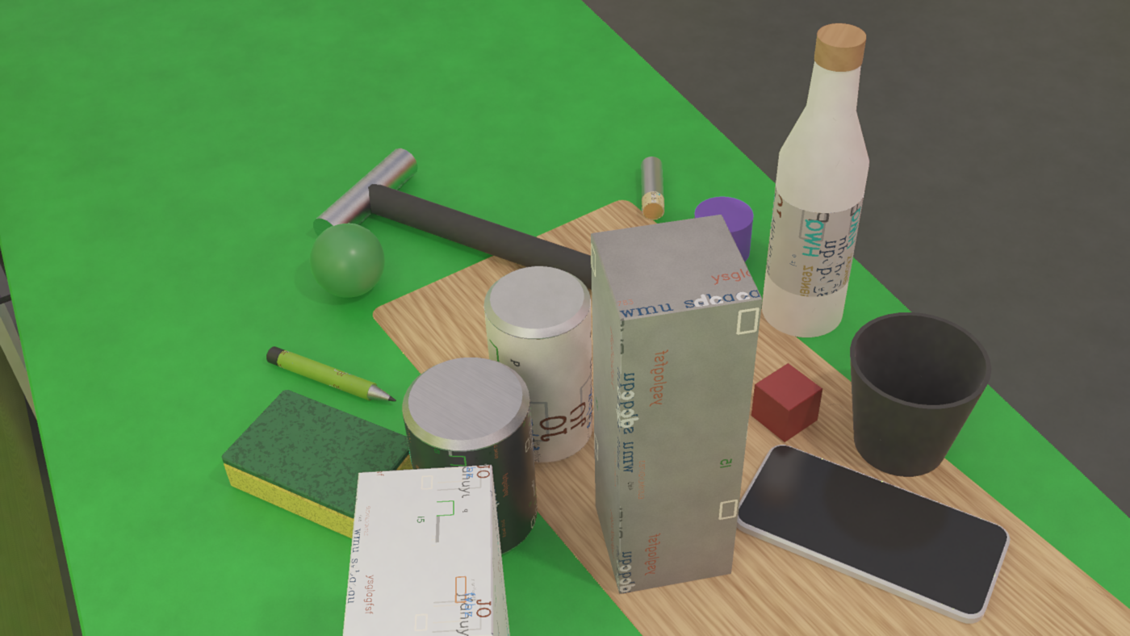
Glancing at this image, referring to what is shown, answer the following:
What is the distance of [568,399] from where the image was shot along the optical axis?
75.4 cm

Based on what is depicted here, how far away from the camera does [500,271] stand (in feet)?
3.083

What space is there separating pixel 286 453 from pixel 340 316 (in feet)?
0.541

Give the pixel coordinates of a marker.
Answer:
(326, 374)

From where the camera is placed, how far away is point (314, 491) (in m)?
0.744

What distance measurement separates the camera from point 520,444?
685 mm

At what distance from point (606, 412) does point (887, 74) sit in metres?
1.933

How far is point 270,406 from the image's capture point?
0.798 m

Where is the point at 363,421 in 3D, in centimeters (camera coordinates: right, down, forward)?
(-13.3, 6.9, 78.6)

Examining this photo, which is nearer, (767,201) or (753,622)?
(753,622)

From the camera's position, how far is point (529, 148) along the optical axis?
1.065m

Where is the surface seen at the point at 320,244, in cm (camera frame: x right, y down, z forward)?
(-18.4, -5.5, 89.1)

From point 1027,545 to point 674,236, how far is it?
0.319 meters

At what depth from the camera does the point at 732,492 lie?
0.669 meters

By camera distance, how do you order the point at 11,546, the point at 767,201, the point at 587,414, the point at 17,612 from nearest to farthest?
the point at 587,414 → the point at 767,201 → the point at 17,612 → the point at 11,546

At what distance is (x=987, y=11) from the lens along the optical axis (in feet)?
8.450

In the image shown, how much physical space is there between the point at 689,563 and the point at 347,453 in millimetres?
230

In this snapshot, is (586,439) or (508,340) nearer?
(508,340)
